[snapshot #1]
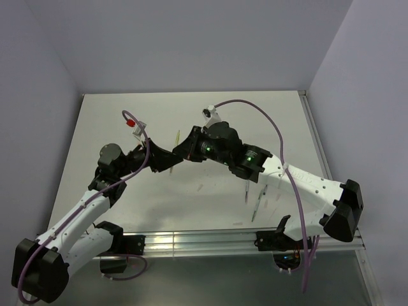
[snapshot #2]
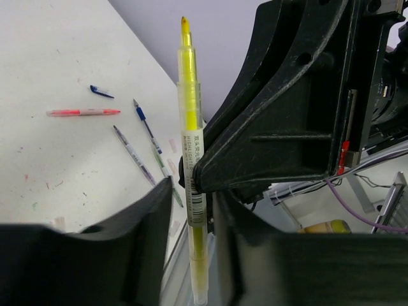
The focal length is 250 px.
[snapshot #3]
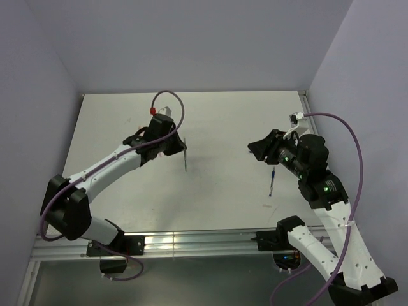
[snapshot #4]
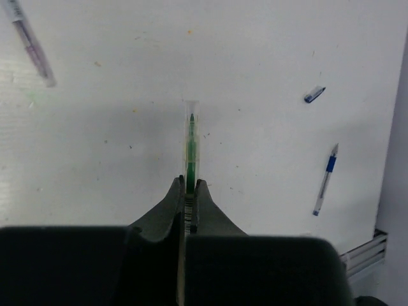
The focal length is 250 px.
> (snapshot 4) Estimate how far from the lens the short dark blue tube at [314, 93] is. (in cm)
Around 40.1 cm.
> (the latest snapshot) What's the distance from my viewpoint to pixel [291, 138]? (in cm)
Around 39.3 cm.
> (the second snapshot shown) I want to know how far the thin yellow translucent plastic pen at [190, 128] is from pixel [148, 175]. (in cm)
Around 38.8 cm.
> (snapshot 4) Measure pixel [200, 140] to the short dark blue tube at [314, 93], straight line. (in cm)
Around 22.0 cm.
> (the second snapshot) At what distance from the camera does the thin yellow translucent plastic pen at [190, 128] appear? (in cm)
Around 11.4 cm.
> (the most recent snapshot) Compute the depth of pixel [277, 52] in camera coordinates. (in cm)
Around 34.7 cm.
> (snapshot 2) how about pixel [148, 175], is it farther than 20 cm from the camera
Yes.
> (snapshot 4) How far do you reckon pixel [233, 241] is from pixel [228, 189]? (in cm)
Around 31.9 cm.
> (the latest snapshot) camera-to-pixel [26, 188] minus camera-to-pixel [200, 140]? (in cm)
Around -8.3 cm.
